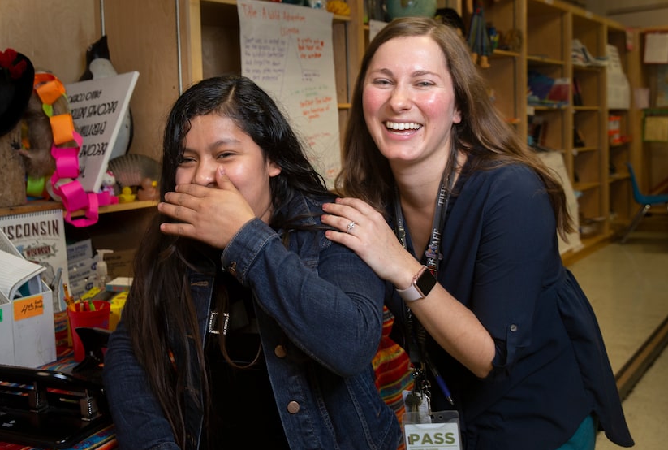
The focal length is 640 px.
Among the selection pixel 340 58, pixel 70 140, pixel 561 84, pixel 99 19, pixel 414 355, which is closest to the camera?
pixel 414 355

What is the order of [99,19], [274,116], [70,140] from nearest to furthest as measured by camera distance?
[274,116]
[70,140]
[99,19]

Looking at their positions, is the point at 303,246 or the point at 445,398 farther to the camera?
the point at 445,398

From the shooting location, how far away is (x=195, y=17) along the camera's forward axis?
87.9 inches

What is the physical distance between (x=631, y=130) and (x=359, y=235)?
689 cm

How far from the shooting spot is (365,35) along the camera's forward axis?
10.6 ft

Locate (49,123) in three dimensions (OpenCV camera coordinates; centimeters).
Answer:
(-82, -29, 185)

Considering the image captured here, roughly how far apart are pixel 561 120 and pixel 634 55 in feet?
7.22

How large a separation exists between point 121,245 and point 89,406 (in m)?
1.25

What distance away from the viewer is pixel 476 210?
4.42 ft

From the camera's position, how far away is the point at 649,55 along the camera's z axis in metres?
7.08

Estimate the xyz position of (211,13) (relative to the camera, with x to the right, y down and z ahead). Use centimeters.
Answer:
(-51, -87, 265)

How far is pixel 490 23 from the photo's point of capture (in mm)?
4695

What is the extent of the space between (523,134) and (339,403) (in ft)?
12.8

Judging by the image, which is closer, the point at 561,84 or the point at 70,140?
the point at 70,140

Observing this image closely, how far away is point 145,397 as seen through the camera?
1.17 meters

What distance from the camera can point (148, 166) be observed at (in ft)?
7.25

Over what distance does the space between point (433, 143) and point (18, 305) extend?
950 millimetres

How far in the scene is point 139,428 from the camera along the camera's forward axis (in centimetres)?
112

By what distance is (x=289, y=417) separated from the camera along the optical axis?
1124 mm

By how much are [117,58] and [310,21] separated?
845 millimetres

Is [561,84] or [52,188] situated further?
[561,84]

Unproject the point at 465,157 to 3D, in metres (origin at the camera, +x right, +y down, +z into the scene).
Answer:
(0.30, -0.16, 1.48)
